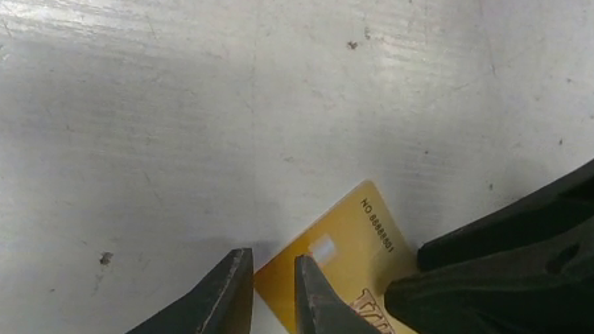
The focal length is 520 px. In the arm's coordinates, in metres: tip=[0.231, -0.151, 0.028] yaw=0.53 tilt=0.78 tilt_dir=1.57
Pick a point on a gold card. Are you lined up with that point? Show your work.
Gold card: at (358, 246)
Going straight down, the gripper lands at: (250, 248)
Offset right in the picture ≈ 0.041 m
Offset up in the picture ≈ -0.004 m
Picture right, in the arm's axes = (cos(yaw), sin(yaw)) = (cos(0.53), sin(0.53)) = (0.863, 0.506)
Picture up, in the arm's axes = (-sin(yaw), cos(yaw)) = (-0.506, 0.863)
Move = offset right × picture right + offset up × picture up = 0.041 × (0.863, 0.506) + (-0.004) × (-0.506, 0.863) = (0.037, 0.017) m
New position = tip + move = (0.231, -0.151) + (0.037, 0.017) = (0.268, -0.134) m
Length of the move = √(0.037² + 0.017²) = 0.041 m
Lined up (within 0.02 m)? 0.041 ≥ 0.02, so no
